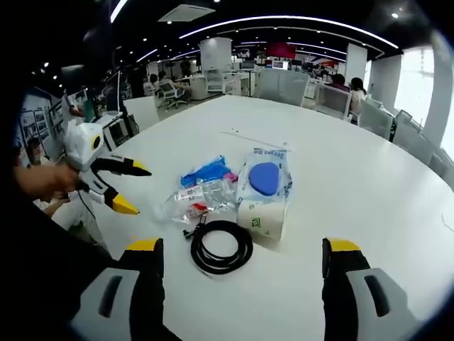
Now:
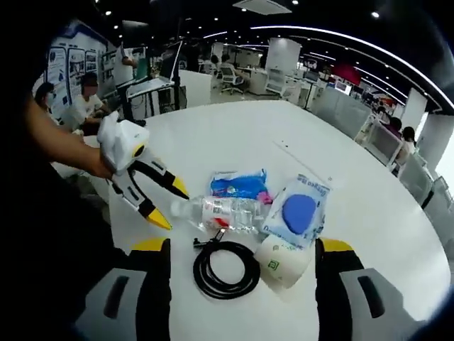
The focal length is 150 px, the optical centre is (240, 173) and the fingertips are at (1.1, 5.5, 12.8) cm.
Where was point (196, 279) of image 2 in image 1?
[197, 264]
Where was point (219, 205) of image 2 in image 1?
[192, 193]
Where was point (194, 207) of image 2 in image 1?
[172, 203]
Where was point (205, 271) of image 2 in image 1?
[202, 254]
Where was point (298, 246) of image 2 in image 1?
[272, 201]
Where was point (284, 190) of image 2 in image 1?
[244, 165]
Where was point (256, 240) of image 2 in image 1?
[235, 212]
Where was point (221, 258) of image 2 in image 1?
[213, 239]
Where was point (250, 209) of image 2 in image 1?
[218, 187]
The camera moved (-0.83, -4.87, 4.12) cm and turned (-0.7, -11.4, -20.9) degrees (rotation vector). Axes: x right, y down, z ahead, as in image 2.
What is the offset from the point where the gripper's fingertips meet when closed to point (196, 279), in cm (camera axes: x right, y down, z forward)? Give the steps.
In image 1: (197, 264)
Lens distortion: too large to triangulate
Depth ≈ 19.7 cm
Right of the camera ≈ -7.5 cm
Down from the camera ≈ 17.8 cm
From the fingertips = (right, down, depth) - fingertips = (-7.5, 17.8, 19.7) - (1.1, 5.5, 12.8) = (-8.6, 12.3, 6.9) cm
Between the fingers? no
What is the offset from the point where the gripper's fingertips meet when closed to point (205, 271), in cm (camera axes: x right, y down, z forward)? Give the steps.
In image 1: (202, 254)
Lens distortion: too large to triangulate
Depth ≈ 21.2 cm
Right of the camera ≈ -6.1 cm
Down from the camera ≈ 16.9 cm
From the fingertips = (right, down, depth) - fingertips = (-6.1, 16.9, 21.2) - (1.1, 5.5, 12.8) = (-7.2, 11.4, 8.4) cm
Between the fingers? no
